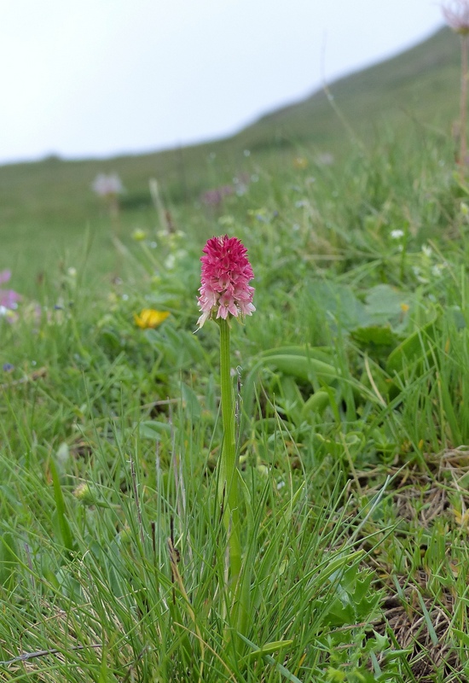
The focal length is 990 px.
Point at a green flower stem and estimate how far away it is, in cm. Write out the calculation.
Pixel: (228, 462)
Opposite edges: (220, 318), (233, 608)
Size in pixels = √((233 - 220)² + (608 - 318)²) = 290 px
Real size ≈ 12.5 cm
Distance from the camera = focal length · real size / size in pixels = 990 · 12.5 / 290 = 42.7 cm
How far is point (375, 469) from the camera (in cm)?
58.9
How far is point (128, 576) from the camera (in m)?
0.454
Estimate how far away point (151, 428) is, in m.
0.626
